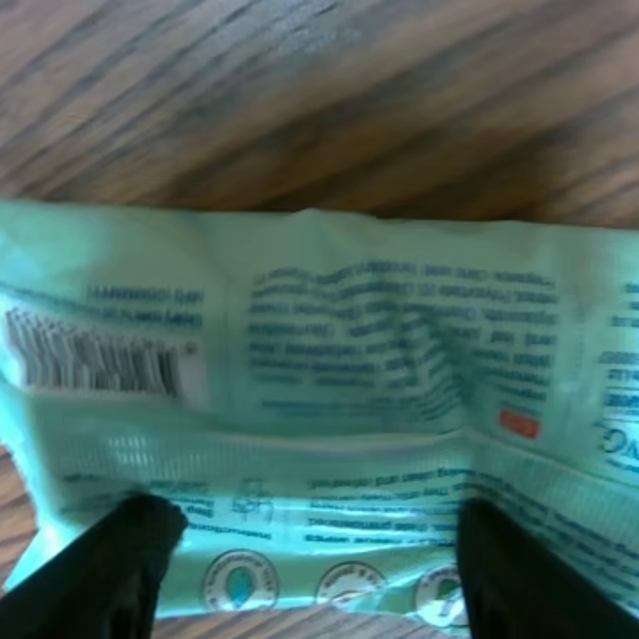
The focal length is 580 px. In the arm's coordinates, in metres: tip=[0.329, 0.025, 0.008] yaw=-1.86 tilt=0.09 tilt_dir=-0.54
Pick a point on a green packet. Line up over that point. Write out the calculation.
Green packet: pixel (322, 371)
Spot straight below the gripper: (313, 528)
Offset right in the image ≈ 0.002 m
Offset up in the image ≈ 0.030 m
Image right, in the arm's axes = (cos(yaw), sin(yaw)) = (cos(-1.86), sin(-1.86)) = (-0.285, -0.958)
Image up, in the arm's axes = (-sin(yaw), cos(yaw)) = (0.958, -0.285)
Move = offset right * image right + offset up * image up = 0.002 * (-0.285, -0.958) + 0.030 * (0.958, -0.285) = (0.028, -0.010) m
New position = tip + move = (0.329, 0.025) + (0.028, -0.010) = (0.357, 0.015) m
Length of the move = sqrt(0.028^2 + (-0.010)^2) = 0.030 m
Lined up to begin with (within 0.02 m)? 0.030 >= 0.02, so no
